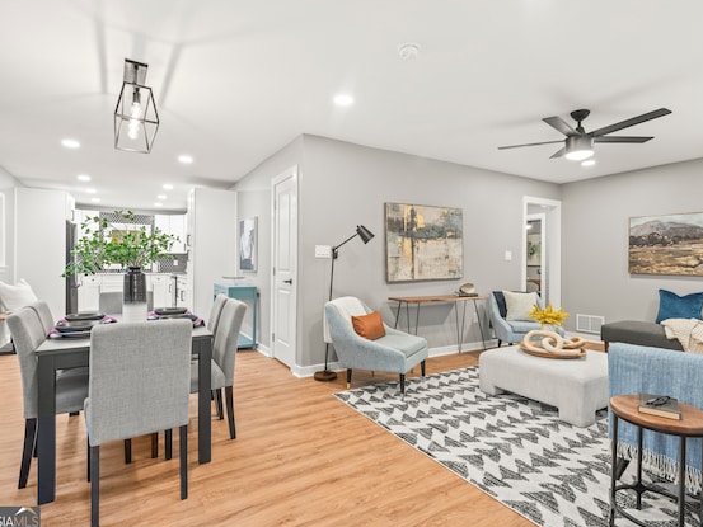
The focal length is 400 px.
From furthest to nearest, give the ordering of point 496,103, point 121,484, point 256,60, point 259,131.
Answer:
1. point 259,131
2. point 496,103
3. point 256,60
4. point 121,484

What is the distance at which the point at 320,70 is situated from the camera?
275 cm

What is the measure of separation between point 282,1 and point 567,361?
10.4 feet

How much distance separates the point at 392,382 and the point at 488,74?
2.77 m

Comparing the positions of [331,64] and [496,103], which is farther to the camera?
[496,103]

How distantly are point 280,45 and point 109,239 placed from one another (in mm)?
1840

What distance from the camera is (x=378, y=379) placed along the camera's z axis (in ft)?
13.2

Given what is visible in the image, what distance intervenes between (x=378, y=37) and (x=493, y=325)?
12.8ft

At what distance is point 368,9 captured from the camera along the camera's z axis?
2.08 meters

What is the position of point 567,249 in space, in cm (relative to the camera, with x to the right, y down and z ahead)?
(340, -22, 618)

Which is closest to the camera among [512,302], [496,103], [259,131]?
[496,103]

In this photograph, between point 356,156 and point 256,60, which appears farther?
point 356,156

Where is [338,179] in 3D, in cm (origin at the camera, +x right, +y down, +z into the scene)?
(-13, -89, 426)

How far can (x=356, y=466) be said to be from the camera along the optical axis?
7.74 feet

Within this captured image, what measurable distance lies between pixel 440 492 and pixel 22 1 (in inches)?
129

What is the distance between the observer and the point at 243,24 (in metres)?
2.23

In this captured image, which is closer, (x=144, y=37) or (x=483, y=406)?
(x=144, y=37)

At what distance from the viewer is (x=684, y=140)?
4.06 metres

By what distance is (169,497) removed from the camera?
2.07 m

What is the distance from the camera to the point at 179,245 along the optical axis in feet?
31.6

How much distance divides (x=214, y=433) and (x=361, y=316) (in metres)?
1.62

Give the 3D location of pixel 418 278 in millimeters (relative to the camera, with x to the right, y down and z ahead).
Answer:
(813, 182, 4786)

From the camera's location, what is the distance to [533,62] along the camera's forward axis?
8.45ft
